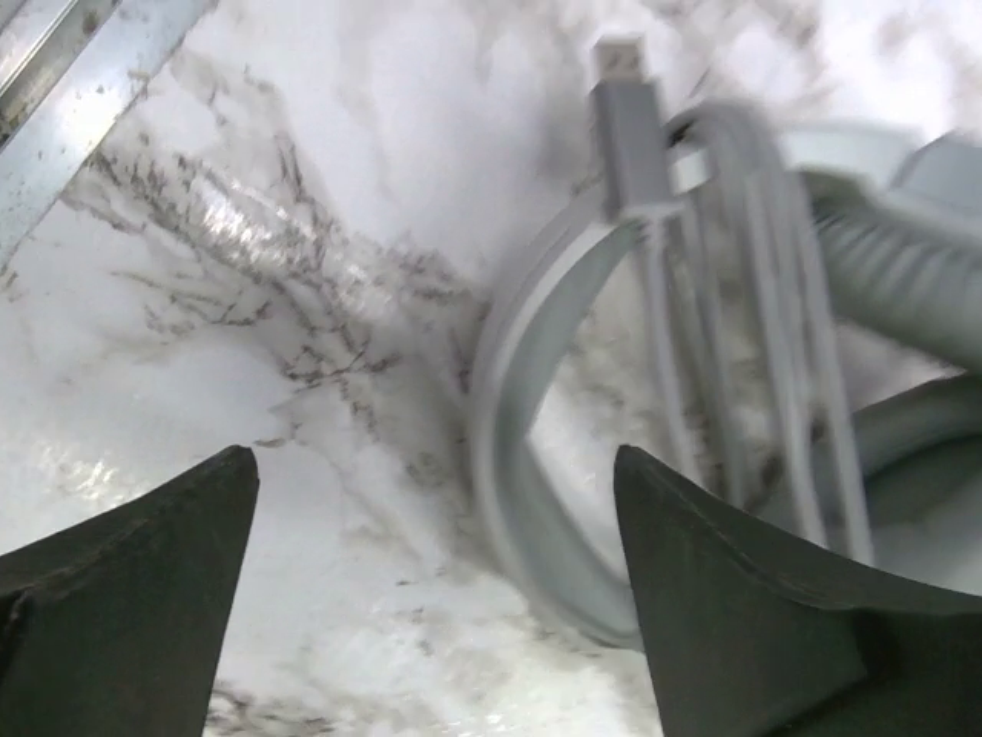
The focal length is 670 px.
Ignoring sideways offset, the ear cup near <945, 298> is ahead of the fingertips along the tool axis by 0.038 m.
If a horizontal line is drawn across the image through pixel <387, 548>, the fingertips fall above it.
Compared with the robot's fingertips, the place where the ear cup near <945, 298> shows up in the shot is higher.
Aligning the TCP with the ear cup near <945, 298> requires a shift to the right.
